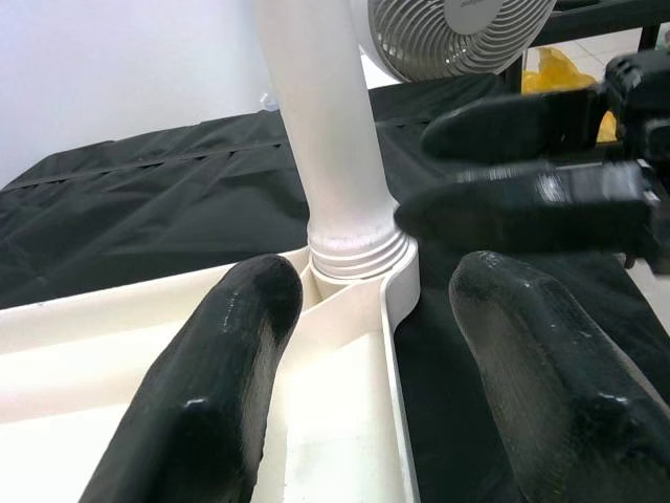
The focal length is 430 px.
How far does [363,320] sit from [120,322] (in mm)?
138

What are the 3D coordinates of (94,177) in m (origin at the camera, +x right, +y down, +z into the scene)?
(-0.268, -0.080, 0.462)

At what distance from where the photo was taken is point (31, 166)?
0.539 m

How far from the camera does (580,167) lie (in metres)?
0.130

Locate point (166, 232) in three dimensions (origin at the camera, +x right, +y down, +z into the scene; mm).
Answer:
(-136, -15, 336)

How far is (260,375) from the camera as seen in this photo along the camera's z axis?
0.230 feet

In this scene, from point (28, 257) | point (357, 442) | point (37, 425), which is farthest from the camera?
point (28, 257)

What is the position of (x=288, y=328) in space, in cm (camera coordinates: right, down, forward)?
(-1.1, 1.8, 9.6)

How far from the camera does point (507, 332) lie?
75 mm

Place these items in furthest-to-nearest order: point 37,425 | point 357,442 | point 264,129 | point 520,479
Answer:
point 264,129, point 37,425, point 357,442, point 520,479

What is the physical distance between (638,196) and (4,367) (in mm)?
304

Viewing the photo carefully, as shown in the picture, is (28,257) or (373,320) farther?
(28,257)

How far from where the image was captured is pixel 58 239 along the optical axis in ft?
1.181

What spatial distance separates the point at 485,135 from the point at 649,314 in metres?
0.108

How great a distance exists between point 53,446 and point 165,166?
0.315m

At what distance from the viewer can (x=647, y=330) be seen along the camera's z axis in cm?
17.3

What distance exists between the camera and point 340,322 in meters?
0.200

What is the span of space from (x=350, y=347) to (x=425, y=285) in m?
0.053

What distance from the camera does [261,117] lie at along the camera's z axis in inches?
20.09

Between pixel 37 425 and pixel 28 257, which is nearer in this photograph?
pixel 37 425

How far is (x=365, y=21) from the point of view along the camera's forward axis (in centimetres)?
52.2

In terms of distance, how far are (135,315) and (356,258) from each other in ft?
0.425

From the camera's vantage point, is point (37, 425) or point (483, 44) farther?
point (483, 44)
